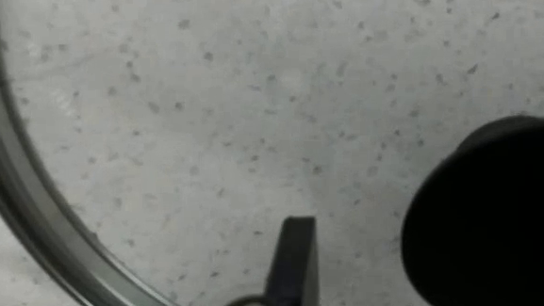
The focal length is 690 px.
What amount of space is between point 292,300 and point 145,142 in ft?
0.336

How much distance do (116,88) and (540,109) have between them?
122 millimetres

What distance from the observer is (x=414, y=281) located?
14.7cm

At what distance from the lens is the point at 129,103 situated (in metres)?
0.202

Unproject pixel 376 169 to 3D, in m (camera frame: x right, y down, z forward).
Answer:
(0.033, 0.005, 0.211)

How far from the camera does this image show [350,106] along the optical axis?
19.9 cm

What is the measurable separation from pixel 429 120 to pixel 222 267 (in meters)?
0.088

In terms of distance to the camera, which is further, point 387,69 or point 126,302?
point 126,302

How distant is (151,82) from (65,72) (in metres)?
0.023

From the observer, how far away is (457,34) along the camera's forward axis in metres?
0.184

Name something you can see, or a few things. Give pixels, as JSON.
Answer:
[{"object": "round glass lid", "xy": [217, 49]}]

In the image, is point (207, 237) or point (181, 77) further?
point (207, 237)

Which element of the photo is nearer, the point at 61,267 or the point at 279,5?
the point at 279,5

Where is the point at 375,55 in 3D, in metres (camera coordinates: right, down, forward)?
(0.029, -0.027, 0.189)

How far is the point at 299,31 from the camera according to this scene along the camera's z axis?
0.187m

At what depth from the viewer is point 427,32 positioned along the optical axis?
18.4cm

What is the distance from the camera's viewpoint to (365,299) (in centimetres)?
24.4

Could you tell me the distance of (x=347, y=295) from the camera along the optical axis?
0.798ft
